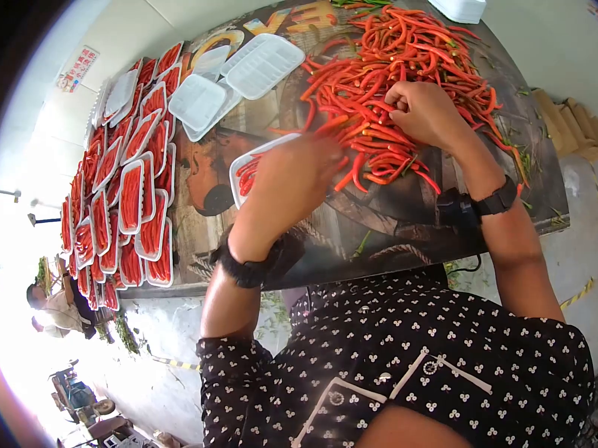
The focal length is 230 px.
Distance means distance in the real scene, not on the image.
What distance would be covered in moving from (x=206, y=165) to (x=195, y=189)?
4.7 centimetres

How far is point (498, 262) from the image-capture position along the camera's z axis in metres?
0.215

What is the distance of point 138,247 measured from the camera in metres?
0.387

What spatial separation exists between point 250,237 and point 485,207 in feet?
0.852

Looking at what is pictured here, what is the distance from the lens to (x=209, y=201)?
382 mm

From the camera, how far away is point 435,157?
28.7cm

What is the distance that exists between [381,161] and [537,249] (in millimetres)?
251

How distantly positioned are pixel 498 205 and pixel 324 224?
0.770 ft

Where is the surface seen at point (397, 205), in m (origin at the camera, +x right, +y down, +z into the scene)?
(0.138, -0.028, 0.302)

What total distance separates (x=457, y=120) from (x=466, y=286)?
3.313ft

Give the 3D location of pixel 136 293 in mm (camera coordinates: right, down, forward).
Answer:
(-414, 161, 446)

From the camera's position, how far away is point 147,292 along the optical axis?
1.408 ft

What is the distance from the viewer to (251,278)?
23.1 cm

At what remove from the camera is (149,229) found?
38.3 cm

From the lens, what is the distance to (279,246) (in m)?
0.263

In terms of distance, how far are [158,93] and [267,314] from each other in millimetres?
1035

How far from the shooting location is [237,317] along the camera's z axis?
246mm

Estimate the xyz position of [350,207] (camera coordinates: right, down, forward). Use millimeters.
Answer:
(72, -24, 320)
